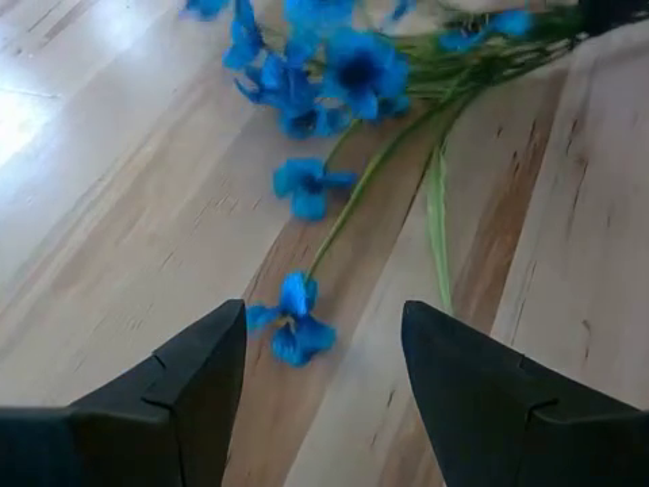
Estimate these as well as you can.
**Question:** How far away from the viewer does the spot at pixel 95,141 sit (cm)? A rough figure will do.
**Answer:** 20 centimetres

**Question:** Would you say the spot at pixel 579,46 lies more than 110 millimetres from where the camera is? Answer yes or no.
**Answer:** yes

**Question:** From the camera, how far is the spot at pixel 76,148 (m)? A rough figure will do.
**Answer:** 0.20 metres

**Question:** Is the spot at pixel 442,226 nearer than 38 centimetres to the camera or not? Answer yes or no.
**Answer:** yes

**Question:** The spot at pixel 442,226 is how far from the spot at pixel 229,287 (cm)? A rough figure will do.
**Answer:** 9 centimetres

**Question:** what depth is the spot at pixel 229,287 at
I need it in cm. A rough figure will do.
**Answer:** 17 centimetres

